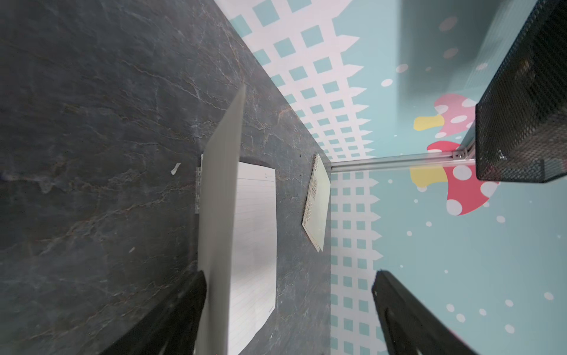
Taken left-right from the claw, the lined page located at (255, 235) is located 0.05 m left.
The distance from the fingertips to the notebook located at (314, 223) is 0.42 m.
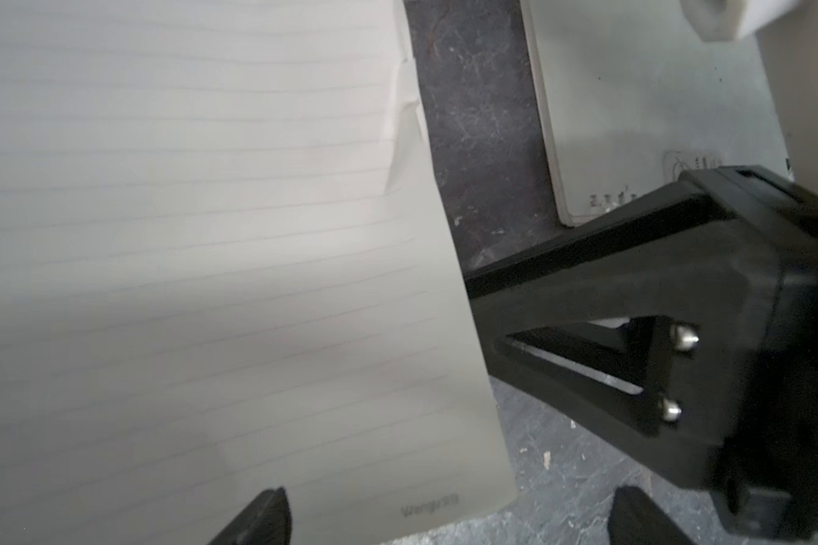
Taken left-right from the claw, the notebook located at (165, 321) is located 0.07 m left.
